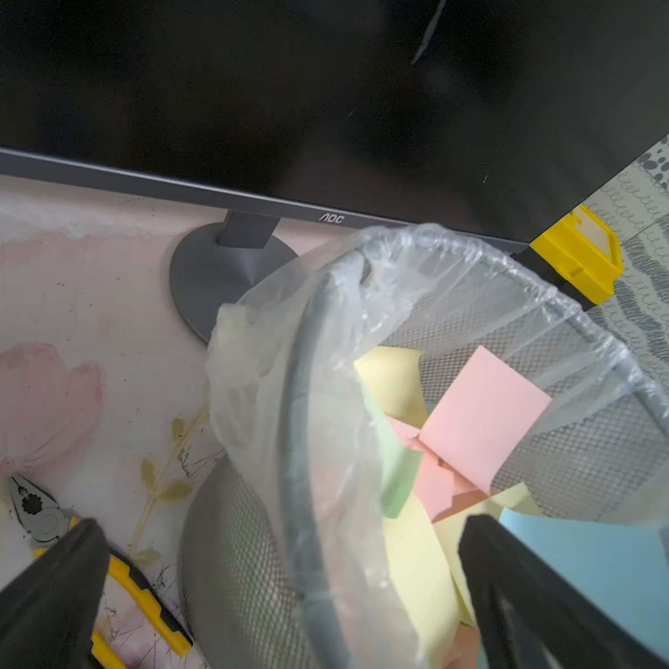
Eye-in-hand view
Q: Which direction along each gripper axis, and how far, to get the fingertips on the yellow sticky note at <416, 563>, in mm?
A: Measured from the fingertips in the end effector's frame, the yellow sticky note at <416, 563> lies 69 millimetres to the right, 106 millimetres down and 62 millimetres forward.
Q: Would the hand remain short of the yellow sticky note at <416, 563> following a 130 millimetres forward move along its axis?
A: No
